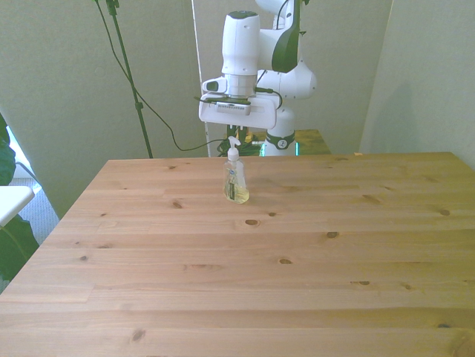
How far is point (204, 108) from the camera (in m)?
0.742
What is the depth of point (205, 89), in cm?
70.7
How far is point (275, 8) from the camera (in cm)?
80.4
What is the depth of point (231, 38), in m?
0.632
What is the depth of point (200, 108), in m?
0.741
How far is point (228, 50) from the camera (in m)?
0.646
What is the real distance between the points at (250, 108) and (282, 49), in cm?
15.4
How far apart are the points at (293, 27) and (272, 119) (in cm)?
22.4
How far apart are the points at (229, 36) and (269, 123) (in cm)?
21.4
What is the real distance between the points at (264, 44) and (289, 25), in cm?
8.7
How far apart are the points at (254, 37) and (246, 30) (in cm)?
2.5
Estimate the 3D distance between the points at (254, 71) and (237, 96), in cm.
6.9
